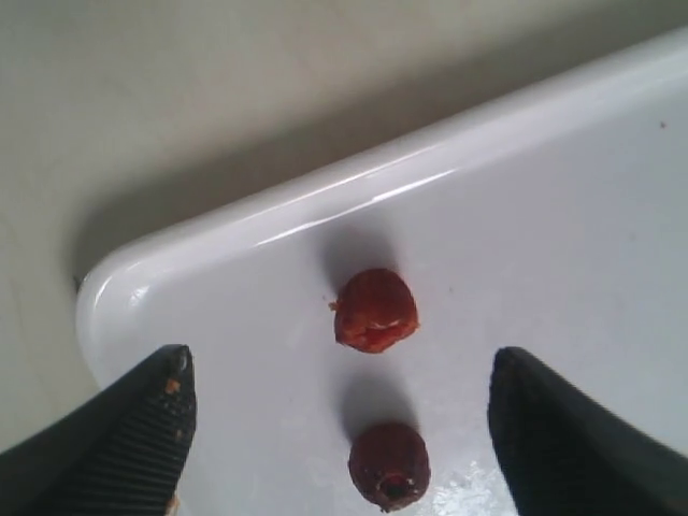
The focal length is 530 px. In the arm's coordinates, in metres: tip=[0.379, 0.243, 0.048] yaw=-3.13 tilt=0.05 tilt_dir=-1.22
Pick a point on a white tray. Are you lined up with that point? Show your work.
White tray: pixel (559, 173)
Going straight down, the gripper lands at: (341, 283)
Offset right in the picture ≈ 0.069 m
Offset up in the picture ≈ 0.036 m
Picture right, in the arm's axes = (cos(yaw), sin(yaw)) = (cos(-3.13), sin(-3.13)) = (-1.000, -0.012)
Picture up, in the arm's axes = (-sin(yaw), cos(yaw)) = (0.012, -1.000)
Move = offset right · picture right + offset up · picture up = 0.069 · (-1.000, -0.012) + 0.036 · (0.012, -1.000) = (-0.069, -0.037) m
Goal = tip + move = (0.379, 0.243) + (-0.069, -0.037) = (0.310, 0.206) m
Length of the move = √((-0.069)² + (-0.037)²) = 0.078 m
Lined up (within 0.02 m)? 0.078 ≥ 0.02, so no
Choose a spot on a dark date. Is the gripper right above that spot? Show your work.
Dark date: pixel (389, 466)
Going straight down, the gripper lands at: (341, 283)
Offset right in the picture ≈ 0.018 m
Offset up in the picture ≈ -0.060 m
Picture right, in the arm's axes = (cos(yaw), sin(yaw)) = (cos(-3.13), sin(-3.13)) = (-1.000, -0.012)
Picture up, in the arm's axes = (-sin(yaw), cos(yaw)) = (0.012, -1.000)
Move = offset right · picture right + offset up · picture up = 0.018 · (-1.000, -0.012) + (-0.060) · (0.012, -1.000) = (-0.019, 0.060) m
Goal = tip + move = (0.379, 0.243) + (-0.019, 0.060) = (0.360, 0.303) m
Length of the move = √((-0.019)² + 0.060²) = 0.063 m
Lined up (within 0.02 m)? 0.063 ≥ 0.02, so no
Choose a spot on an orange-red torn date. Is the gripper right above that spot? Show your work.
Orange-red torn date: pixel (374, 309)
Going straight down, the gripper lands at: (341, 283)
Offset right in the picture ≈ 0.011 m
Offset up in the picture ≈ -0.003 m
Picture right, in the arm's axes = (cos(yaw), sin(yaw)) = (cos(-3.13), sin(-3.13)) = (-1.000, -0.012)
Picture up, in the arm's axes = (-sin(yaw), cos(yaw)) = (0.012, -1.000)
Move = offset right · picture right + offset up · picture up = 0.011 · (-1.000, -0.012) + (-0.003) · (0.012, -1.000) = (-0.011, 0.003) m
Goal = tip + move = (0.379, 0.243) + (-0.011, 0.003) = (0.368, 0.246) m
Length of the move = √((-0.011)² + 0.003²) = 0.011 m
Lined up (within 0.02 m)? 0.011 < 0.02, so yes
